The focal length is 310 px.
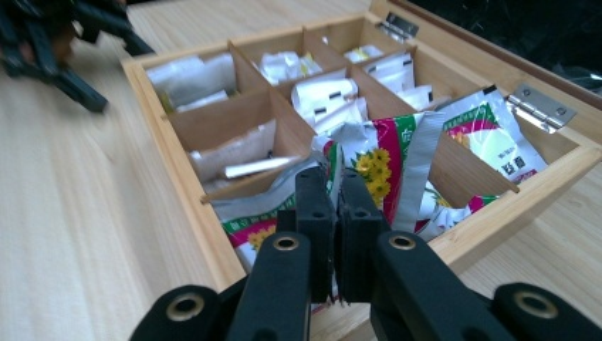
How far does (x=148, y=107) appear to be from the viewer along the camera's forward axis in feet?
0.617

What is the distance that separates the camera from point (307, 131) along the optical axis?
0.181m

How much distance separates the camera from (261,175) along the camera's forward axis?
15.3 centimetres

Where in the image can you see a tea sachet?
(386, 166)

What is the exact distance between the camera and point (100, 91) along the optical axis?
32.1 cm

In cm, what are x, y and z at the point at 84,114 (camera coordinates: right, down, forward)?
(-20.8, -5.4, 29.6)

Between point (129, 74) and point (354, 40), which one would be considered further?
point (354, 40)

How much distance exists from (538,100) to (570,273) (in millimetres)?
120

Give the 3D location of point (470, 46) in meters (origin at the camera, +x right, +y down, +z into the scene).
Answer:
(0.132, -0.096, 0.237)

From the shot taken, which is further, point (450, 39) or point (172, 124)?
point (450, 39)

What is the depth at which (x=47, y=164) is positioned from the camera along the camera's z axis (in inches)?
9.90

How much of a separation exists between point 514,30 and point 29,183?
2.141m

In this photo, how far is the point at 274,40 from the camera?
0.864 feet

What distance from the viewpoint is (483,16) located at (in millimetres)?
1658

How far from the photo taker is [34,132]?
27.6cm

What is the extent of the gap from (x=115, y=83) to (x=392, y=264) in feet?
1.202

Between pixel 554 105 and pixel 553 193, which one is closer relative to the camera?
pixel 553 193
